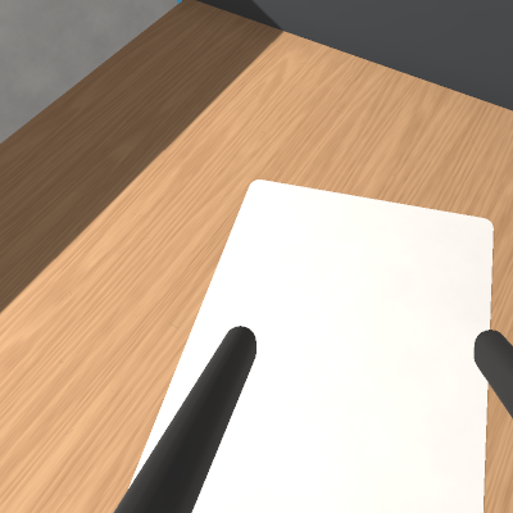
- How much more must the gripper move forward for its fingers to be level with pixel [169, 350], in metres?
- about 0.229 metres
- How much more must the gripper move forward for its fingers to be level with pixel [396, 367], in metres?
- about 0.220 metres
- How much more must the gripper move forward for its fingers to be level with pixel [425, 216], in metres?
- about 0.316 metres
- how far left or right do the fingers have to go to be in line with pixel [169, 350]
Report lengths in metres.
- 0.149 metres to the left
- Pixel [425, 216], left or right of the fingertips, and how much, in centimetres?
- 7.8 centimetres to the right
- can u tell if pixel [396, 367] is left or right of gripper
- right
